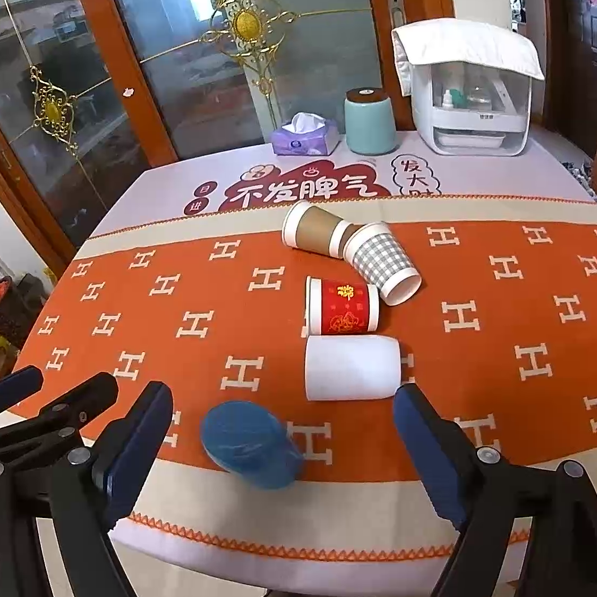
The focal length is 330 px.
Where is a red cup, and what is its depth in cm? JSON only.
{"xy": [335, 306], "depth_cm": 34.7}
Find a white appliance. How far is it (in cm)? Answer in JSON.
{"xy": [466, 73], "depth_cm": 46.7}
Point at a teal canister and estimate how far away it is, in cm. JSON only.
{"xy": [371, 129], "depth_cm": 60.7}
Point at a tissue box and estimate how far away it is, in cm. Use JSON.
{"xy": [320, 141], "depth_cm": 66.5}
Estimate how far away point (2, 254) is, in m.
1.212
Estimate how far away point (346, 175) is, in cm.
61.7
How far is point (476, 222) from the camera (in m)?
0.459
